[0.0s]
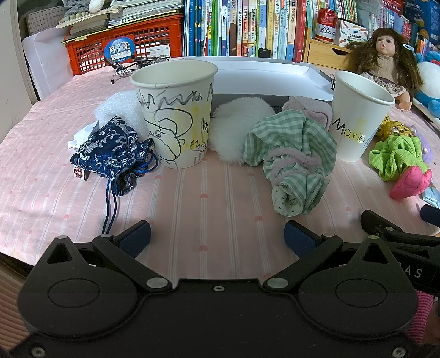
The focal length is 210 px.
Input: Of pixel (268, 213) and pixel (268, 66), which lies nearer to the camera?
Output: pixel (268, 213)
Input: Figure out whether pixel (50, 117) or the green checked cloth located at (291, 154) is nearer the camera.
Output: the green checked cloth located at (291, 154)
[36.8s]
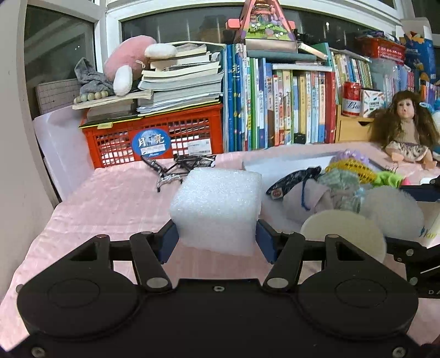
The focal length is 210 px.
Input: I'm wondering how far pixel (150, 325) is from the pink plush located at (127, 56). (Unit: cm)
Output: 53.1 cm
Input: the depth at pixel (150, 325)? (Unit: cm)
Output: 4.0 cm
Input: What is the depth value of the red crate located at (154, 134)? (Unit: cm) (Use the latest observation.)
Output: 50.1 cm
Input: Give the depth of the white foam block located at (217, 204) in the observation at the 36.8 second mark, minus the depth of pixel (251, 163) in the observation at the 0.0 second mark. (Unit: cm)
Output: -5.3 cm
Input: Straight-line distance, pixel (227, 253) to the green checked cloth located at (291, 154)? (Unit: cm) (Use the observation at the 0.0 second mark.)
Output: 8.8 cm
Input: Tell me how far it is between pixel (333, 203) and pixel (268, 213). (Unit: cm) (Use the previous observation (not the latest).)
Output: 6.5 cm
